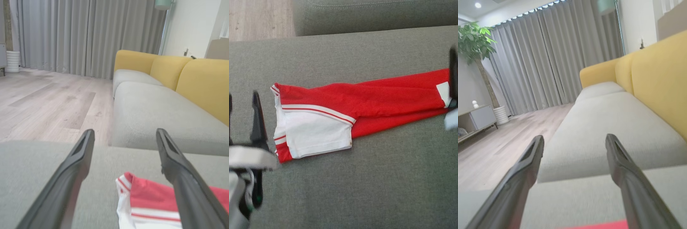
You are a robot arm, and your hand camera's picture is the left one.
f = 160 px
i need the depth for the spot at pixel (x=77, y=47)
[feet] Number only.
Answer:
11.2
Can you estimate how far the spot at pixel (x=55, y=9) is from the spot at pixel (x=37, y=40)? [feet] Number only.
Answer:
2.3
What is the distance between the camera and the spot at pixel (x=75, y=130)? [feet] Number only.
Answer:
4.0
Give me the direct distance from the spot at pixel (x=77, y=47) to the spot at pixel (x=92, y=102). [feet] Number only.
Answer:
6.8
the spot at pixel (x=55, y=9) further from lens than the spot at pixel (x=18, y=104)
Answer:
Yes.
